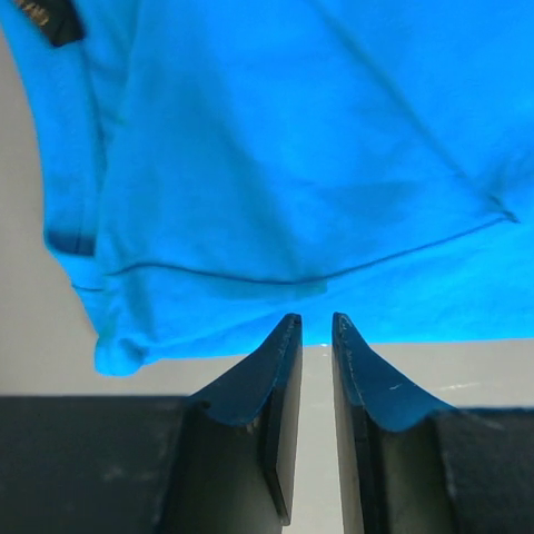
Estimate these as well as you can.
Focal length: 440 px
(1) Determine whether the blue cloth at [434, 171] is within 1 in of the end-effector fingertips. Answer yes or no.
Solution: no
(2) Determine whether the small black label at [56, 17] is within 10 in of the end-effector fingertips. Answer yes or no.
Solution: yes
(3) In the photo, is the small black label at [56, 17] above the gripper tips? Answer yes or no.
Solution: yes
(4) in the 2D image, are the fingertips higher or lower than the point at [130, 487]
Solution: higher
